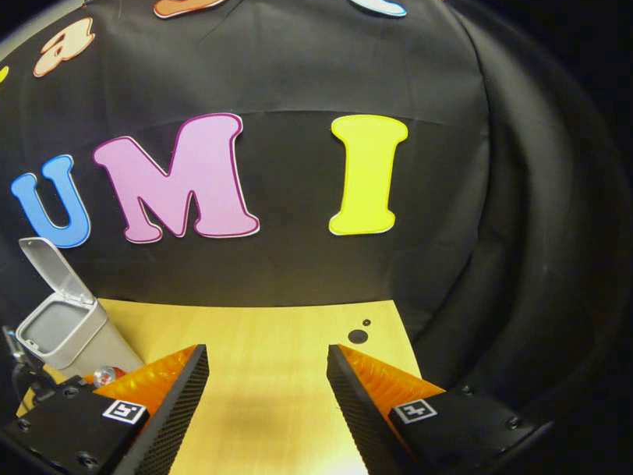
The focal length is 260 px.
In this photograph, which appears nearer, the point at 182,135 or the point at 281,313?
the point at 182,135

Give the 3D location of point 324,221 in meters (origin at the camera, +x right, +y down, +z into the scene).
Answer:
(0.019, -0.041, 0.554)

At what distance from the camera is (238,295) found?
0.669m

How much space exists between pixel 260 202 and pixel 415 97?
1.412 ft

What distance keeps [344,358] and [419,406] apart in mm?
63

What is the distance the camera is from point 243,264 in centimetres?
60.7

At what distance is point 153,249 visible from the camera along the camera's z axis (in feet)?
1.820

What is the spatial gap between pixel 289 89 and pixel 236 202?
28.9 cm

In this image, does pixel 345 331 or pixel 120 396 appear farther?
pixel 345 331

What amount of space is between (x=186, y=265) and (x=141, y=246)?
14.2 cm

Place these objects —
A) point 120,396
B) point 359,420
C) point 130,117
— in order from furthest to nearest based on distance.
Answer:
point 130,117 > point 359,420 > point 120,396

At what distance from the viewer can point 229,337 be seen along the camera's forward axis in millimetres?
598

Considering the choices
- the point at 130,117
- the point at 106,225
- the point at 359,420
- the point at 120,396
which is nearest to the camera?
the point at 120,396

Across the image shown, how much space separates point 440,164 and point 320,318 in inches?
21.53

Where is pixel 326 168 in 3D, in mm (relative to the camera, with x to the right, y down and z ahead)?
(24, -155, 488)

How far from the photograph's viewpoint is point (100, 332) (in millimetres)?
333

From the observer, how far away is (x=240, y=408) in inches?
15.81

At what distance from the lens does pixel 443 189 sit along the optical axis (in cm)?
53.5

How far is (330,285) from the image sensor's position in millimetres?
668

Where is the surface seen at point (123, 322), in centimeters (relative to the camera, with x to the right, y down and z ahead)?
(-62.6, 32.4, 60.3)

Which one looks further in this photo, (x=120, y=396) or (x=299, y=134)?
(x=299, y=134)

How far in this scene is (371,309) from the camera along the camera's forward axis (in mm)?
702

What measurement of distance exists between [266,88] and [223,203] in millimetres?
289
